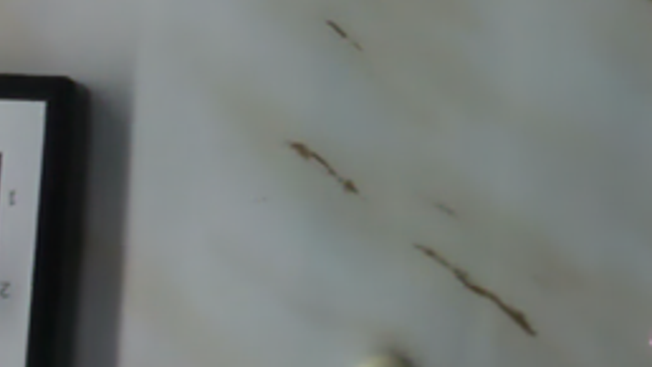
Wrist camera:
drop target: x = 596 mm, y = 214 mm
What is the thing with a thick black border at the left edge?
A black-framed object, possibly a screen or tablet

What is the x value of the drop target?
The x value of the drop target is 596 mm.

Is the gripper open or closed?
I can't tell, because no gripper fingers are clearly visible in the photo.

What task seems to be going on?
No clear task is visible

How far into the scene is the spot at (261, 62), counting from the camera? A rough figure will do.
approx. 31 cm

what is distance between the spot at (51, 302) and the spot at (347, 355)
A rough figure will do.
approx. 8 cm

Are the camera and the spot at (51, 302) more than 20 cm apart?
yes

